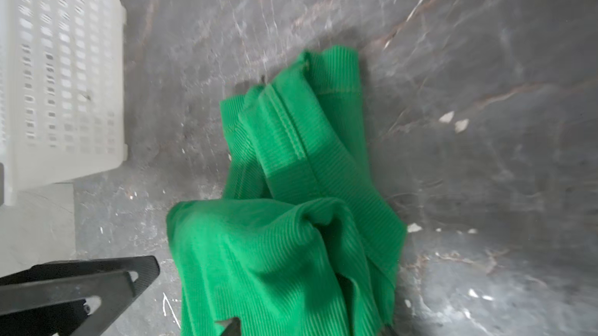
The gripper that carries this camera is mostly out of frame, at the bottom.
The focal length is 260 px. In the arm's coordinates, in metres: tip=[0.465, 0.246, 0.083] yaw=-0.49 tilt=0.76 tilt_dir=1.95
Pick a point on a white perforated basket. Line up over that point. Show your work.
White perforated basket: at (45, 23)
Where the gripper would land: (340, 310)
Offset right in the image ≈ -0.288 m
Offset up in the image ≈ 0.193 m
Image right, in the arm's axes = (cos(yaw), sin(yaw)) = (cos(-0.49), sin(-0.49)) = (0.882, -0.471)
Image up, in the arm's axes = (-sin(yaw), cos(yaw)) = (0.471, 0.882)
Move = offset right * image right + offset up * image up = -0.288 * (0.882, -0.471) + 0.193 * (0.471, 0.882) = (-0.163, 0.306) m
Target = tip + move = (0.465, 0.246) + (-0.163, 0.306) = (0.302, 0.552) m
Distance to move = sqrt((-0.163)^2 + 0.306^2) = 0.347 m
Lined up before moving (within 0.02 m)? 0.347 >= 0.02, so no
